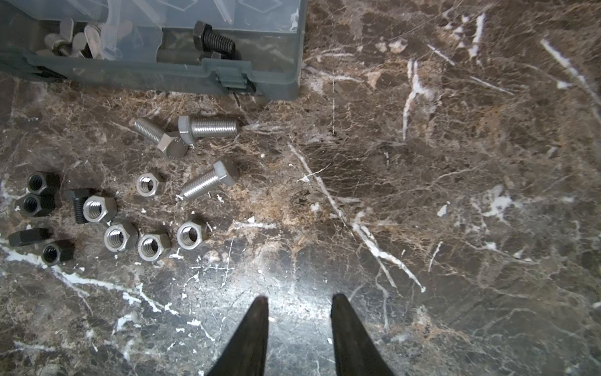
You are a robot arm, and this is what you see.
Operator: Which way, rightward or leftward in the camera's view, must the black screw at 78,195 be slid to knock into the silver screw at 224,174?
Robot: Rightward.
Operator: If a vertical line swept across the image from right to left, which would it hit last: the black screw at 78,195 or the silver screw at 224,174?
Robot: The black screw.
